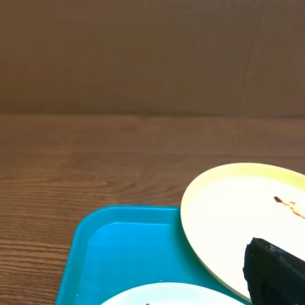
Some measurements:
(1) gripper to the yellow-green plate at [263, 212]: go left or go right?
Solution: right
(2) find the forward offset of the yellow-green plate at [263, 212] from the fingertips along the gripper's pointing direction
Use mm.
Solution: 177
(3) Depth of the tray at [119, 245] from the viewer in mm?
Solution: 292
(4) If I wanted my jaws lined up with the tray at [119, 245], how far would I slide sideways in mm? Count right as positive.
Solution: 8
